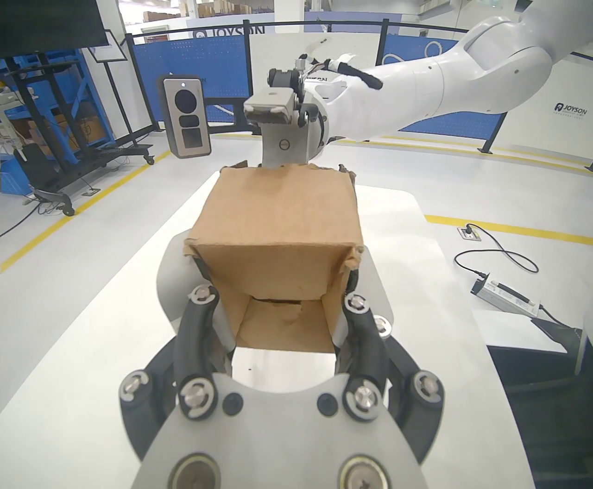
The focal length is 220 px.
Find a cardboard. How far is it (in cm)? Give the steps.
Location: (276, 238)
Endpoints: (184, 250), (359, 260)
Apparent span = √((359 − 184)² + (260 − 250)²) = 175 px
Physical span ≈ 7.4 cm
Depth = focal length × physical span ÷ apparent span = 220 × 7.4 ÷ 175 = 9.3 cm
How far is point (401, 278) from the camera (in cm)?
39.2
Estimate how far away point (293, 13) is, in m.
2.910
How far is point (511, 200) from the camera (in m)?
1.696
